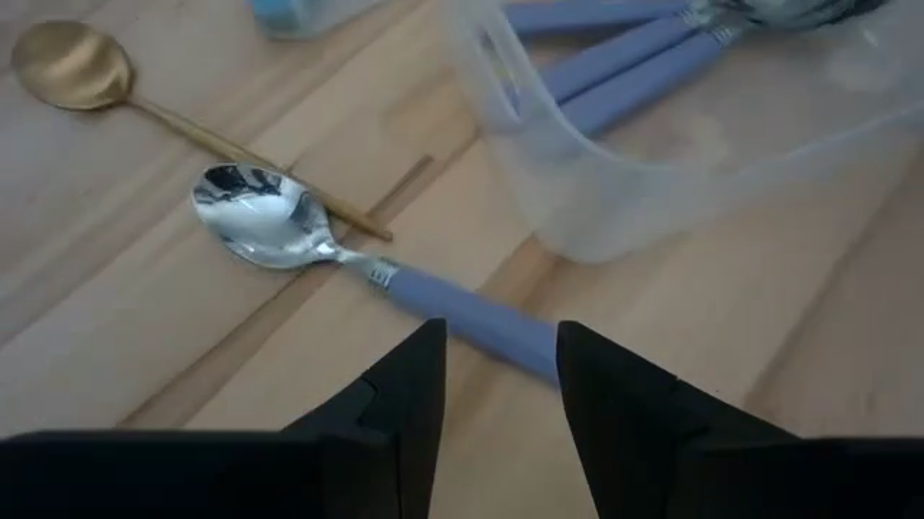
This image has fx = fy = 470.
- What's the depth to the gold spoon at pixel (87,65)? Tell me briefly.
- Estimated at 196 mm.
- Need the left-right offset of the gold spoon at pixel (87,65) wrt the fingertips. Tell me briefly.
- For the gold spoon at pixel (87,65): 171 mm left.
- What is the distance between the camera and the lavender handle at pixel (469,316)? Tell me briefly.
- Somewhere near 165 mm.
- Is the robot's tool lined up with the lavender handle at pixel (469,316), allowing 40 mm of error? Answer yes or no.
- Yes.
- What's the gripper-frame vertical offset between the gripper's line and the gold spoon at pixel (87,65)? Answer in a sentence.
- Shift 68 mm up to line up.
